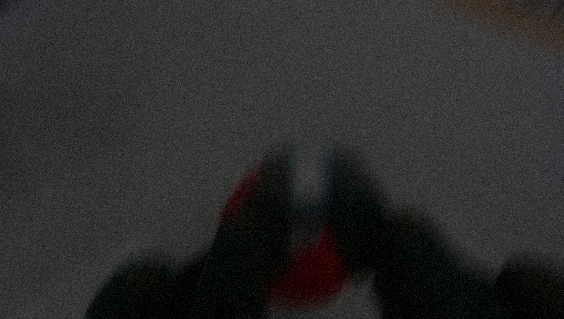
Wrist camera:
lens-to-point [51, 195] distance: 17.5 cm
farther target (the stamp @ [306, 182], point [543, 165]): point [543, 165]
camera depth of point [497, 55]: 23.9 cm
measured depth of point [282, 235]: 7.6 cm
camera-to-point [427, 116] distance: 20.2 cm
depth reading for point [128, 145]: 19.5 cm
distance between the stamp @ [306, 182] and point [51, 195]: 17.1 cm
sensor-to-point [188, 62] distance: 24.6 cm
